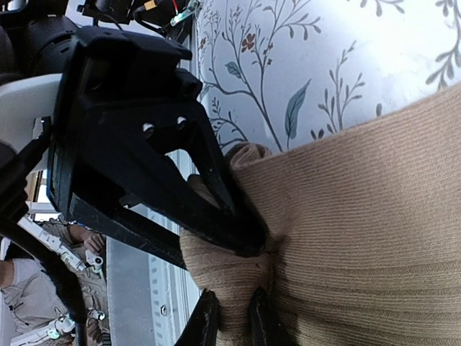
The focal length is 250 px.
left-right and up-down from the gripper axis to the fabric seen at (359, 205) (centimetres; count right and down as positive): [+3.7, -4.9]
